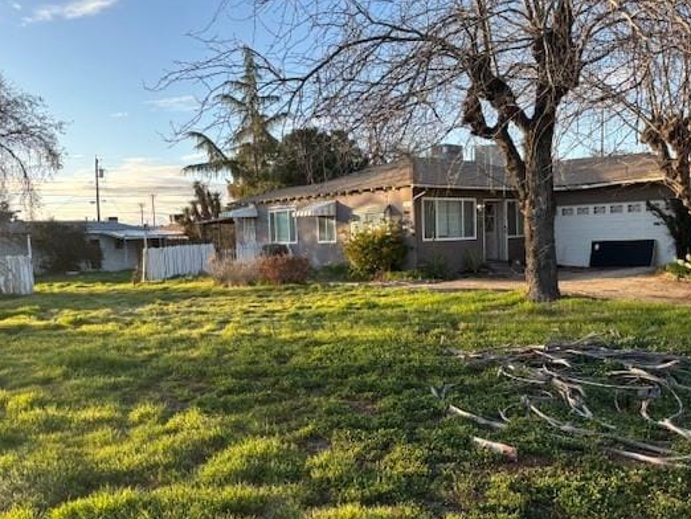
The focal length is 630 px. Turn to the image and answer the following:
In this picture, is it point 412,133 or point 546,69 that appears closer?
point 546,69

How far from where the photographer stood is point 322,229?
2185 centimetres

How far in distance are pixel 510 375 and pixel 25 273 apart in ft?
54.8

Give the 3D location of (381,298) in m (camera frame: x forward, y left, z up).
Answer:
(12.18, -0.71, -0.76)

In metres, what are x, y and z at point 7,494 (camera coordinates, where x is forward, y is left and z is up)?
(3.54, 1.88, -1.31)

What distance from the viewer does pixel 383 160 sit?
6.86 m

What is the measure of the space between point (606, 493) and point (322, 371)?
329cm

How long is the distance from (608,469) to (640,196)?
16842mm

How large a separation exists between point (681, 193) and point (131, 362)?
12.8 metres

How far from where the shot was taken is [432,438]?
4047 mm

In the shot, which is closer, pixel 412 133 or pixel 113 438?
pixel 113 438

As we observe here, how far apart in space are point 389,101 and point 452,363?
2567mm

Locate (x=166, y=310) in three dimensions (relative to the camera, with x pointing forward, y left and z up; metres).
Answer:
(12.32, 3.49, -1.00)

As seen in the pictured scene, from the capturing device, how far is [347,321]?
923cm

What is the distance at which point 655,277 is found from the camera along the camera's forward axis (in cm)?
1525

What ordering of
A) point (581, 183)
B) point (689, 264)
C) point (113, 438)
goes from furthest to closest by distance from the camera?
point (581, 183) → point (689, 264) → point (113, 438)

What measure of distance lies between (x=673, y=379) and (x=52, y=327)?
9.34m

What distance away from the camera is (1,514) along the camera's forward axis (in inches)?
129

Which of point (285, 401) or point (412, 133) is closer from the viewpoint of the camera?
point (285, 401)

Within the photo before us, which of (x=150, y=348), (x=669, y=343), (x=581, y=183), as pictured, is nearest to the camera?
(x=669, y=343)

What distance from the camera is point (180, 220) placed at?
1464 inches

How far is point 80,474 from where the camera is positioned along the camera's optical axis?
3776mm

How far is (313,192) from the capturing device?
2231 centimetres
